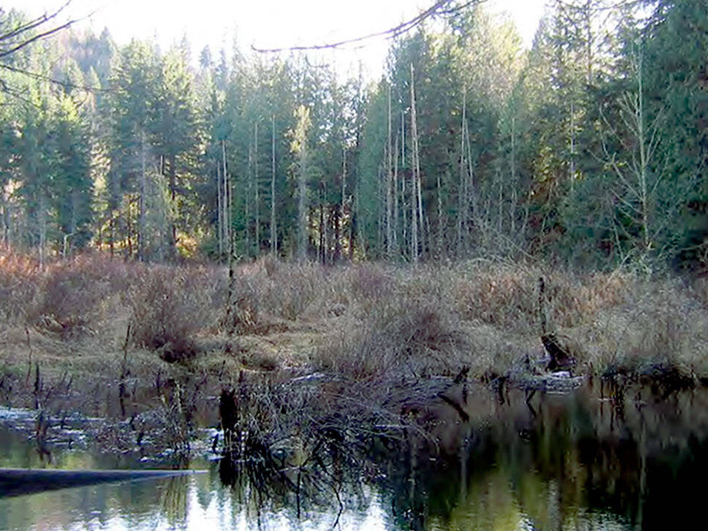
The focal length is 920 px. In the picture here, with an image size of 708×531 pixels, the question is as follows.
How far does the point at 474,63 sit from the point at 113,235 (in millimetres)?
26585

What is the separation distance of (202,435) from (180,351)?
6221 millimetres

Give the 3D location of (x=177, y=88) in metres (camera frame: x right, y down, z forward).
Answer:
(-11.00, -11.05, 57.24)

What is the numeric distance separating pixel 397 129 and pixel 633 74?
702 inches

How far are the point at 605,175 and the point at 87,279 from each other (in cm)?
1633

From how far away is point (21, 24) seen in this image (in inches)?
117

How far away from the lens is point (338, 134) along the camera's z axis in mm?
55187

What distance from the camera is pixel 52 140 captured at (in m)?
52.4

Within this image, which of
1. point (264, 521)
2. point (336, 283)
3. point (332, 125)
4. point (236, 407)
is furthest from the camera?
point (332, 125)

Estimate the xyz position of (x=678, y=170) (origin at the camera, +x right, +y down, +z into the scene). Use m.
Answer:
(8.88, -2.60, 24.93)

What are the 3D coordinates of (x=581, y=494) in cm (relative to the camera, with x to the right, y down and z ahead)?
(241, 243, 969)

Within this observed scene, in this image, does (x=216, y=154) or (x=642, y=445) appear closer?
(x=642, y=445)

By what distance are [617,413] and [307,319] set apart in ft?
30.1

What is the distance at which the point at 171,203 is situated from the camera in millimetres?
49965

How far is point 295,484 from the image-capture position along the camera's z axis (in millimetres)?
10202

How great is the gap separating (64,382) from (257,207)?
35.6 metres

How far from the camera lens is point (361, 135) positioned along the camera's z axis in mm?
54321

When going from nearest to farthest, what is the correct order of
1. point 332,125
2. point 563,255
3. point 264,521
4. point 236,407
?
1. point 264,521
2. point 236,407
3. point 563,255
4. point 332,125

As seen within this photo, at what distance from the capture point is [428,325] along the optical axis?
17815 millimetres

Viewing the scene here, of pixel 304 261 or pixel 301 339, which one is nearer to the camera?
pixel 301 339

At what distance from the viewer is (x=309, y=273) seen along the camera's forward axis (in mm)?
25042

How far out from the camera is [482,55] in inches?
1751

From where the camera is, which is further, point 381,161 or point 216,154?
point 216,154
